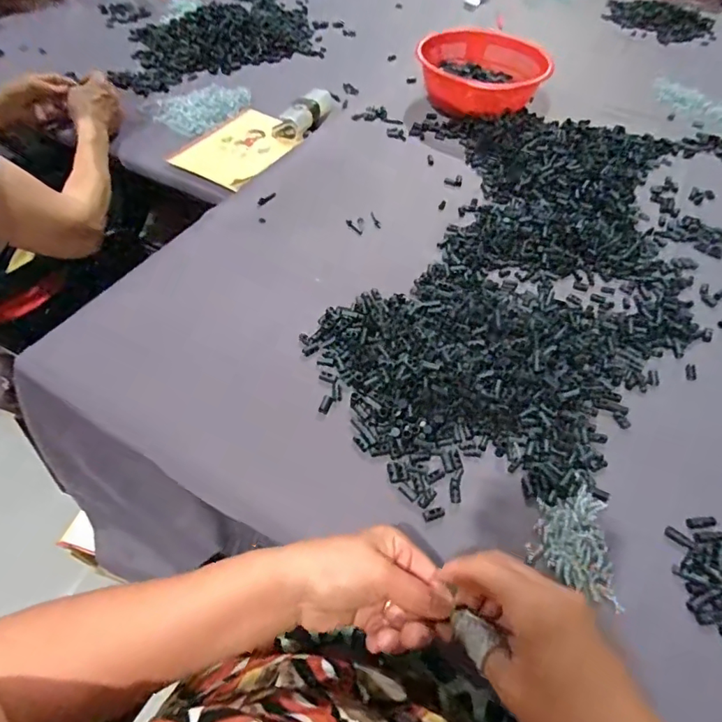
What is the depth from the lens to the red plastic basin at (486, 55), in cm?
91.4
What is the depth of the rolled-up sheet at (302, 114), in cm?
86.0
